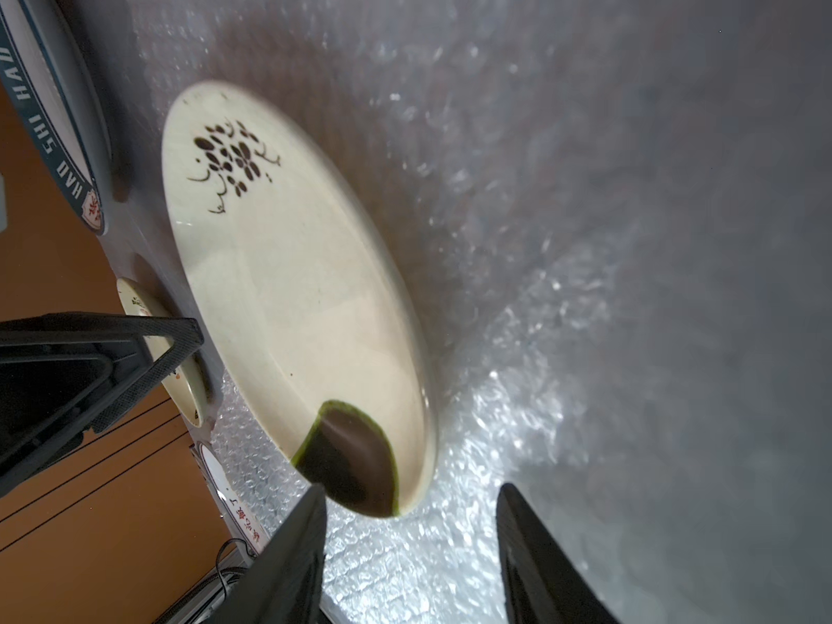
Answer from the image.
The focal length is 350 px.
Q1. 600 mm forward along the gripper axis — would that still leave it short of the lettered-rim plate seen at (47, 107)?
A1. nope

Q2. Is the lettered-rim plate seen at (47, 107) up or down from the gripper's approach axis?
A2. up

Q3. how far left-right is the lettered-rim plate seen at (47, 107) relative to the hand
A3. left: 31.2 cm

